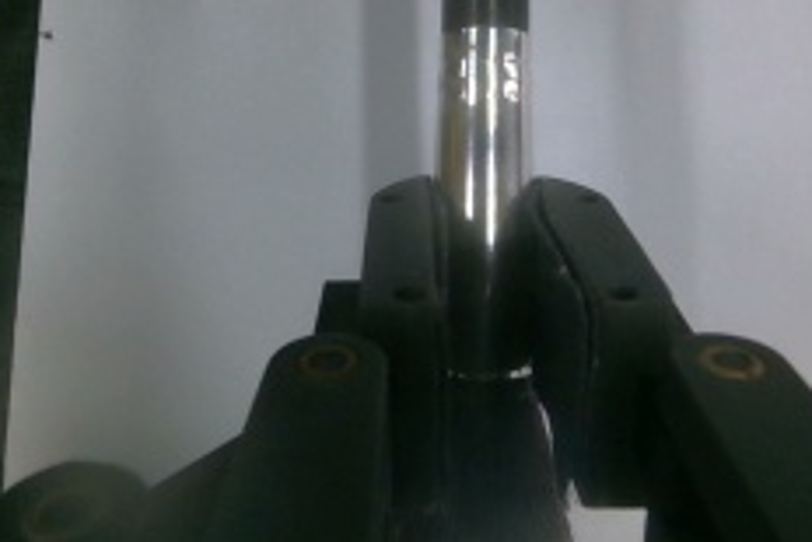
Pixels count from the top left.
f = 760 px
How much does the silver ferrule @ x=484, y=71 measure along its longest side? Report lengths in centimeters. In real life, the silver ferrule @ x=484, y=71 is about 2.3 centimeters long.
